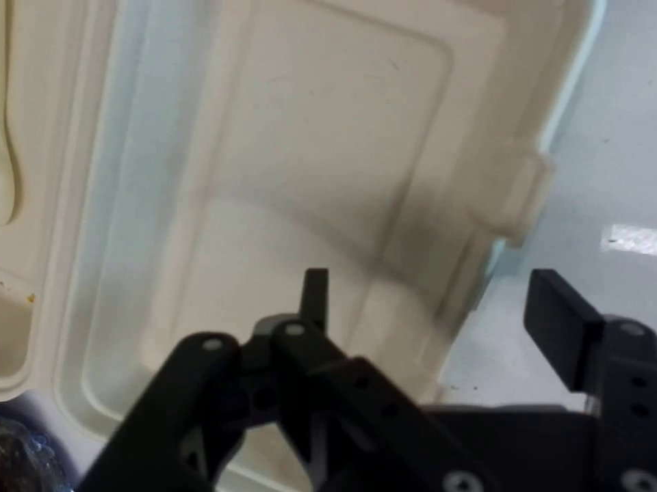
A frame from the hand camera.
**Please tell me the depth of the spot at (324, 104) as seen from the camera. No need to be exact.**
Around 20 centimetres

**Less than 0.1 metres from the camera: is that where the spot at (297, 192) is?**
No

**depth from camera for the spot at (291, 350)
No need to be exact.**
Around 11 centimetres

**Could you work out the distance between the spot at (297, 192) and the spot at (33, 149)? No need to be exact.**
Around 13 centimetres

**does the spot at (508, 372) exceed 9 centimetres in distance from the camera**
Yes

